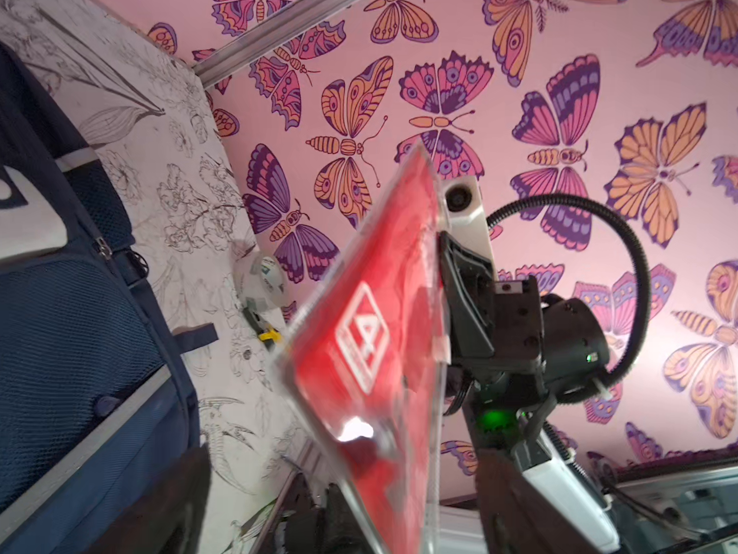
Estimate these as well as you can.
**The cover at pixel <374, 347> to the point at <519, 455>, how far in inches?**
11.0 in

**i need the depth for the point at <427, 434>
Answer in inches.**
4.6 in

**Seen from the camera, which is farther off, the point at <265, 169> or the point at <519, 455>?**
the point at <265, 169>

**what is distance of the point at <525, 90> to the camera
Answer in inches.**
25.4 in

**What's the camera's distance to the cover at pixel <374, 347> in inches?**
3.6 in

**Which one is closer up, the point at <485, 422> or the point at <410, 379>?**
the point at <410, 379>

